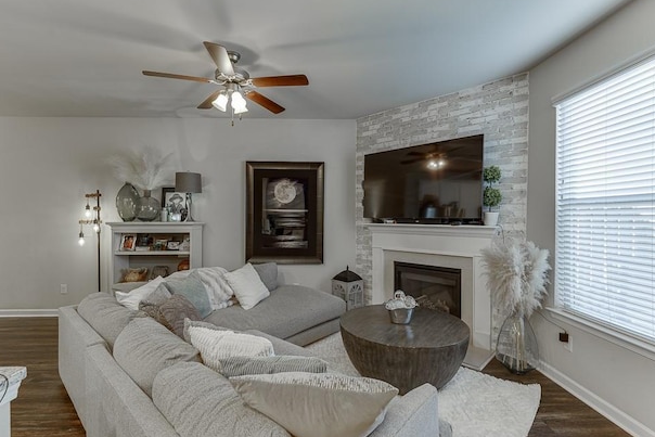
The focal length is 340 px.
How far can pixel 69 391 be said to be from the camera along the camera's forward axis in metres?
2.27

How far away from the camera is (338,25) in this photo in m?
2.46

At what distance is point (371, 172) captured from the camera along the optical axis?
14.4 feet

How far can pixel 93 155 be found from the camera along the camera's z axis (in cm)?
465

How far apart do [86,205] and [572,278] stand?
5.61 meters

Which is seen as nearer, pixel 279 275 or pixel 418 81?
pixel 418 81

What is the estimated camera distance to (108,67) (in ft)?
10.2

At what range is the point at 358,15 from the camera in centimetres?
234

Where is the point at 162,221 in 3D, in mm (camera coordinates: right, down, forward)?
(-2179, 43, 4478)

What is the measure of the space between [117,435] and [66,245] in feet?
14.1

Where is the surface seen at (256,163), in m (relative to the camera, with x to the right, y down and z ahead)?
(-0.98, -0.76, 4.70)

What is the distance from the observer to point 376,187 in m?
4.33

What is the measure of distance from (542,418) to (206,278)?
287 centimetres

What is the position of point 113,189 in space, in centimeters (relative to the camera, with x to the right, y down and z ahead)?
(-296, -40, 468)

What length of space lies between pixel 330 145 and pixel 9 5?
338cm

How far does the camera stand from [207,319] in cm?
293

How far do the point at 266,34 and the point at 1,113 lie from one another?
4.18 meters

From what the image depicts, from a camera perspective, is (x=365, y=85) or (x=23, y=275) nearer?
(x=365, y=85)

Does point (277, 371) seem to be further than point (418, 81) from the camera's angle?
No

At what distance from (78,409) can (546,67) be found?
14.2ft

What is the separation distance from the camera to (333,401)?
1000 millimetres

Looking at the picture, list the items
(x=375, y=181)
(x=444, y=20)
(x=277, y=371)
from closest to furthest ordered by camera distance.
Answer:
(x=277, y=371) < (x=444, y=20) < (x=375, y=181)

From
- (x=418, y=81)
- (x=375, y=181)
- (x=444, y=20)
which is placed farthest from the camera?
(x=375, y=181)
